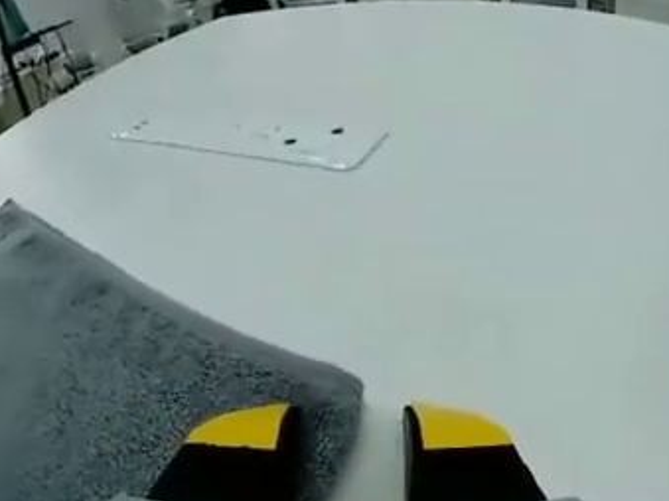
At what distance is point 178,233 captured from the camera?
0.743ft

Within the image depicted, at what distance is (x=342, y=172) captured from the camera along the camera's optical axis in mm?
245

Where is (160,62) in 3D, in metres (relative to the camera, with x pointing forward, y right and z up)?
(0.635, -0.308, 0.327)

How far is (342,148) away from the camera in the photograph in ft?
0.873

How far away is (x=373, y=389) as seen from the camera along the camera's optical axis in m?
0.137

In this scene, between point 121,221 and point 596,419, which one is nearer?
point 596,419

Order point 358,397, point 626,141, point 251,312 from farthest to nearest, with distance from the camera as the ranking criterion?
point 626,141 > point 251,312 > point 358,397

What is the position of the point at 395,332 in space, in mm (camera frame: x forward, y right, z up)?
(154, 23, -31)

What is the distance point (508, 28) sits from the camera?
458mm

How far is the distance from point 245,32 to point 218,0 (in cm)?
224.3

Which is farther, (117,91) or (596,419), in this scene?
(117,91)

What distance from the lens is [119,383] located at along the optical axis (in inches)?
5.96

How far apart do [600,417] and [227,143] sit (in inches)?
11.61

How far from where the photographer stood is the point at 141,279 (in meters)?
0.201

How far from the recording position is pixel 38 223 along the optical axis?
27.0 cm

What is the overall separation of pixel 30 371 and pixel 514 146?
0.300 metres

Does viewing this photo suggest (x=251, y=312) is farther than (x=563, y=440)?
Yes

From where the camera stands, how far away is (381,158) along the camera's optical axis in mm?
250

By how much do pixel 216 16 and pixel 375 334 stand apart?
8.824ft

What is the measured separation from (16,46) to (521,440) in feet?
6.906

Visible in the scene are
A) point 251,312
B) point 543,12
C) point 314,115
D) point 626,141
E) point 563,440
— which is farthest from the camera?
point 543,12

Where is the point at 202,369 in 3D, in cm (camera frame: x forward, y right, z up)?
(15.2, -5.1, -4.7)

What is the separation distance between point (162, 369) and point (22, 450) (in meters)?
0.081
